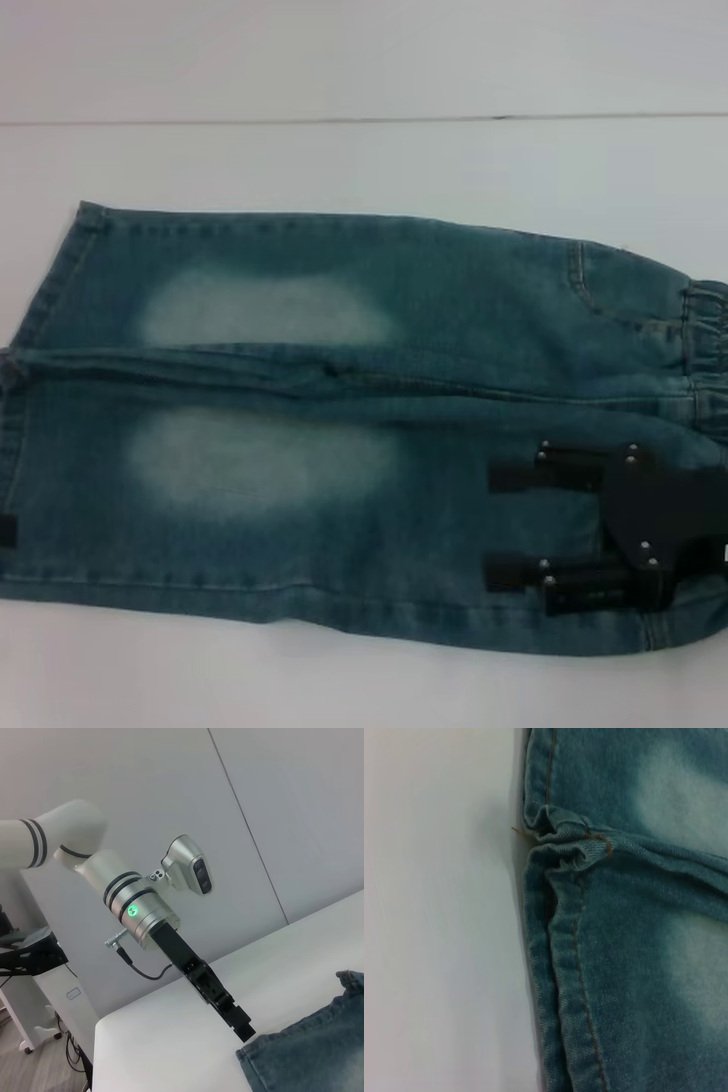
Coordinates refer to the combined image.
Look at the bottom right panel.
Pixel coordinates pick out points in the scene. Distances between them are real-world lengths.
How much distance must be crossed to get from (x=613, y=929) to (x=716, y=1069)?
0.343ft

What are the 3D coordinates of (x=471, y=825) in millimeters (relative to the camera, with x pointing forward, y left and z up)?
(206, 33, 37)

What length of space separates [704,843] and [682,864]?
0.070 meters

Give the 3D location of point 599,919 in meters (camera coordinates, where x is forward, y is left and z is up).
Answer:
(0.236, -0.027, -0.005)

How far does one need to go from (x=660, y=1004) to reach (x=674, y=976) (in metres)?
0.023

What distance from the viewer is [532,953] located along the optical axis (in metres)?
0.206

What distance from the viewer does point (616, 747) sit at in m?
0.287

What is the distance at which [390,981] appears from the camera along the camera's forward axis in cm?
16.5

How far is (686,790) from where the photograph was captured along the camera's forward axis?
0.322 metres

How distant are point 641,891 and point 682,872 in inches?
1.08

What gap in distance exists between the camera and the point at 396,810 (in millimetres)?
184

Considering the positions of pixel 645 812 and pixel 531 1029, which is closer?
pixel 531 1029

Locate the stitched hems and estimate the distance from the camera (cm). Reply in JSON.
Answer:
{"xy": [565, 978], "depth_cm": 21.1}

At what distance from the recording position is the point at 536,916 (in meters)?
0.214

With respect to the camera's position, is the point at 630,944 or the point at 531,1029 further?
the point at 630,944

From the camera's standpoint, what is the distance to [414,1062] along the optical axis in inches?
6.41

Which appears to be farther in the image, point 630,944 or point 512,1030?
point 630,944

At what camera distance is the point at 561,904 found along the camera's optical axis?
21.9 centimetres
